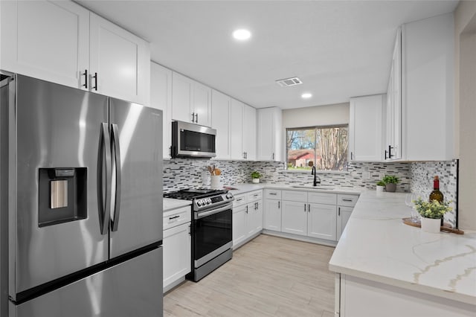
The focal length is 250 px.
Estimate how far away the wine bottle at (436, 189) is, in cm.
176.3
